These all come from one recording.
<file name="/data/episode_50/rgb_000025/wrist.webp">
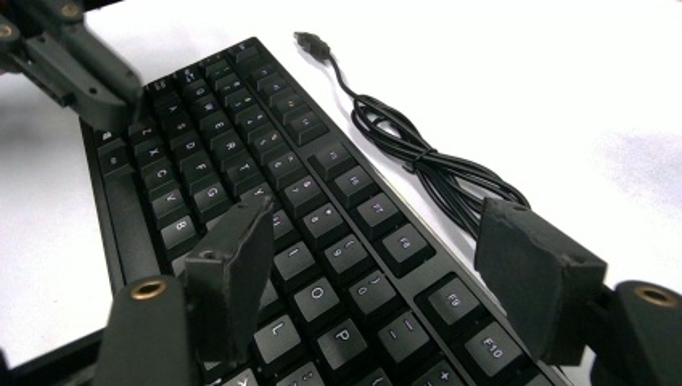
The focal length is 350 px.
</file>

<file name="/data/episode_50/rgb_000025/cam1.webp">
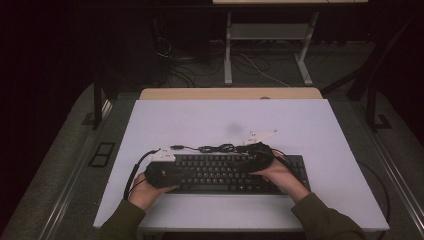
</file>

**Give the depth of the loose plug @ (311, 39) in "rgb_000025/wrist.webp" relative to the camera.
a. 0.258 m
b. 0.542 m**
a. 0.258 m

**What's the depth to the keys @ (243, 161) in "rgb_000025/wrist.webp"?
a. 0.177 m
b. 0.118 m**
a. 0.177 m

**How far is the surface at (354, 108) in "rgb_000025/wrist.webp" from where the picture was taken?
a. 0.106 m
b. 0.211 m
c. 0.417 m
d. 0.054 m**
b. 0.211 m

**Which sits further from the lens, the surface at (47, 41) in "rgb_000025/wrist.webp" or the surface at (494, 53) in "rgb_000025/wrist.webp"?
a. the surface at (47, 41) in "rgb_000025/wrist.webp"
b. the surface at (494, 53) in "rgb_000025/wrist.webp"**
b. the surface at (494, 53) in "rgb_000025/wrist.webp"

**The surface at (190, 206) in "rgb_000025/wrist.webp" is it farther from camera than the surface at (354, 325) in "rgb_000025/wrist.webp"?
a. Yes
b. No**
a. Yes

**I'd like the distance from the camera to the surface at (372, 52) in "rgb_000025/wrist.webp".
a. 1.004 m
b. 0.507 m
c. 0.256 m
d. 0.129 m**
c. 0.256 m

